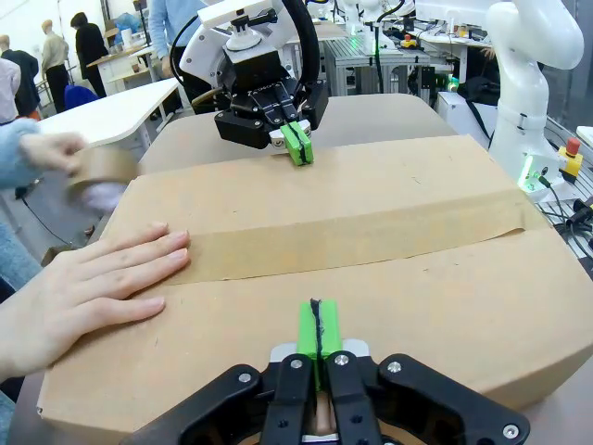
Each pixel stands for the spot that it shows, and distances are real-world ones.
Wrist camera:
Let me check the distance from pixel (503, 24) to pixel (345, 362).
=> Around 683 millimetres, point to point.
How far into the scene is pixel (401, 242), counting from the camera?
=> 210 millimetres or so.
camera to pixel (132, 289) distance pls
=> About 199 millimetres from the camera.
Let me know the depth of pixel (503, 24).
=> That's 470 millimetres.
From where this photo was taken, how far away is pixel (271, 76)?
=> It's roughly 338 millimetres from the lens.
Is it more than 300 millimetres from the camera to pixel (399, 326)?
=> no
